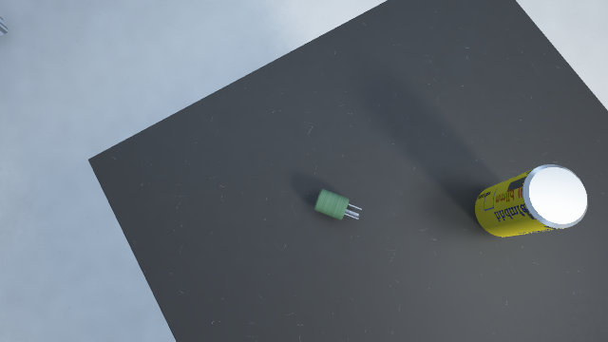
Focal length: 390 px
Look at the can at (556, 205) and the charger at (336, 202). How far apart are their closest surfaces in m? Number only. 0.149
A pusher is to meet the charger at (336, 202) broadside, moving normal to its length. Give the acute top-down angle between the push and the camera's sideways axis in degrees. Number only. 70
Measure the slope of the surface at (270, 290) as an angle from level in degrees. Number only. 0
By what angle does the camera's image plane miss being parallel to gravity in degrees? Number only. 76
